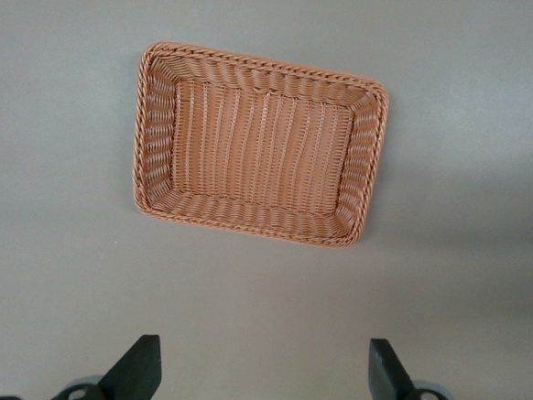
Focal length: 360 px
Operator: Which direction and how far sideways to align the fingertips with the brown basket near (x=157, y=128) (cm)?
Robot: Roughly 18.3 cm left for the brown basket.
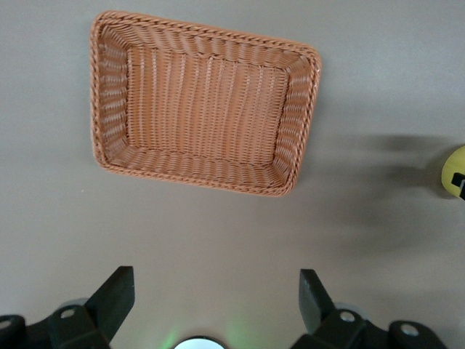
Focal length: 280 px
Operator: Which direction and how far sideways to align the fingertips with the empty brown wicker basket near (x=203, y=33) (cm)?
Robot: Roughly 3.5 cm left for the empty brown wicker basket.
